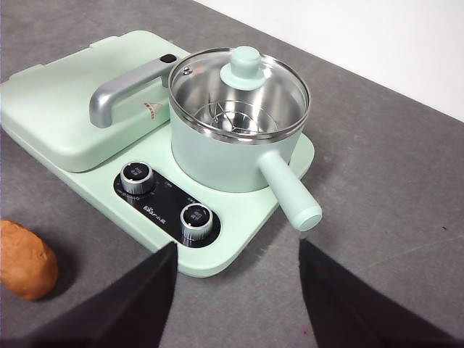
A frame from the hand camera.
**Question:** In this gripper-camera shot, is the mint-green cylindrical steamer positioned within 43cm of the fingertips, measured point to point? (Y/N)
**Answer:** Y.

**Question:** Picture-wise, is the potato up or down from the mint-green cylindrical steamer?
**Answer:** down

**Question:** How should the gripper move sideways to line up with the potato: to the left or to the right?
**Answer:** left

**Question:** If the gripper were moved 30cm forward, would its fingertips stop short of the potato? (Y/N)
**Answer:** N.

